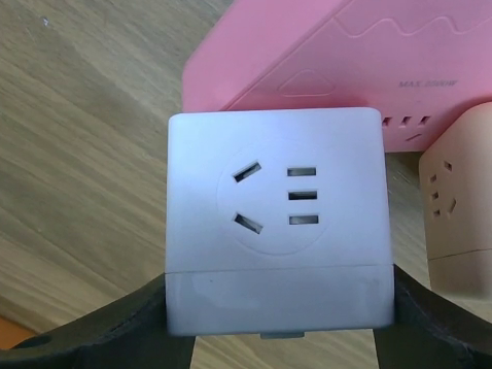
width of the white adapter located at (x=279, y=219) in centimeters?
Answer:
roughly 6 cm
